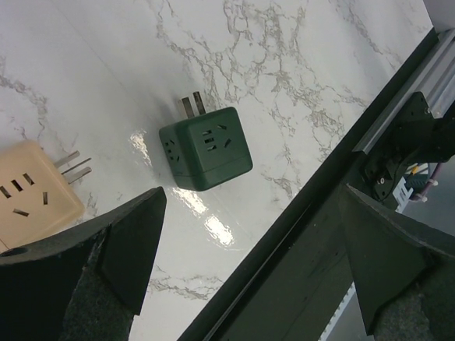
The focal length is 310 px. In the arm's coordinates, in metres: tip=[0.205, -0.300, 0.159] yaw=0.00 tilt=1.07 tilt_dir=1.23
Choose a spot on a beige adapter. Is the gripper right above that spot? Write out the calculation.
Beige adapter: pixel (31, 193)
Where the gripper would land: (165, 189)
Offset right in the image ≈ -0.095 m
Offset up in the image ≈ -0.001 m
Image right, in the arm's axes = (cos(yaw), sin(yaw)) = (cos(0.00), sin(0.00)) = (1.000, 0.000)
Image up, in the arm's axes = (-sin(yaw), cos(yaw)) = (0.000, 1.000)
Move = offset right * image right + offset up * image up = -0.095 * (1.000, 0.000) + (-0.001) * (0.000, 1.000) = (-0.095, -0.001) m
Goal = tip + move = (0.205, -0.300) + (-0.095, -0.001) = (0.110, -0.301) m
Length of the move = sqrt((-0.095)^2 + (-0.001)^2) = 0.095 m
Lined up (within 0.02 m)? 0.095 >= 0.02, so no
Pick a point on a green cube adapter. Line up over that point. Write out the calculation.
Green cube adapter: pixel (206, 146)
Where the gripper would land: (165, 189)
Offset right in the image ≈ 0.015 m
Offset up in the image ≈ 0.034 m
Image right, in the arm's axes = (cos(yaw), sin(yaw)) = (cos(0.00), sin(0.00)) = (1.000, 0.000)
Image up, in the arm's axes = (-sin(yaw), cos(yaw)) = (0.000, 1.000)
Move = offset right * image right + offset up * image up = 0.015 * (1.000, 0.000) + 0.034 * (0.000, 1.000) = (0.015, 0.034) m
Goal = tip + move = (0.205, -0.300) + (0.015, 0.034) = (0.220, -0.266) m
Length of the move = sqrt(0.015^2 + 0.034^2) = 0.037 m
Lined up before moving (within 0.02 m)? 0.037 >= 0.02, so no
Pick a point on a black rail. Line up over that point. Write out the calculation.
Black rail: pixel (312, 225)
Where the gripper would land: (165, 189)
Offset right in the image ≈ 0.179 m
Offset up in the image ≈ -0.045 m
Image right, in the arm's axes = (cos(yaw), sin(yaw)) = (cos(0.00), sin(0.00)) = (1.000, 0.000)
Image up, in the arm's axes = (-sin(yaw), cos(yaw)) = (0.000, 1.000)
Move = offset right * image right + offset up * image up = 0.179 * (1.000, 0.000) + (-0.045) * (0.000, 1.000) = (0.179, -0.045) m
Goal = tip + move = (0.205, -0.300) + (0.179, -0.045) = (0.384, -0.345) m
Length of the move = sqrt(0.179^2 + (-0.045)^2) = 0.185 m
Lined up before moving (within 0.02 m)? 0.185 >= 0.02, so no
